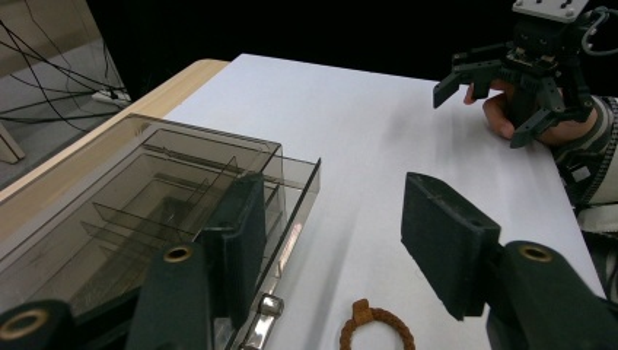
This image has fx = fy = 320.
Which of these two is further from the camera: point (499, 191), point (235, 88)?
point (235, 88)
Given point (392, 273) and point (51, 312), return the one farther from the camera.
point (392, 273)
How far does point (51, 201) lie from the point of view of this shot, in millimeters? Number only.
205
dist point (51, 312) to point (327, 220), in millimeters? Number only.
259
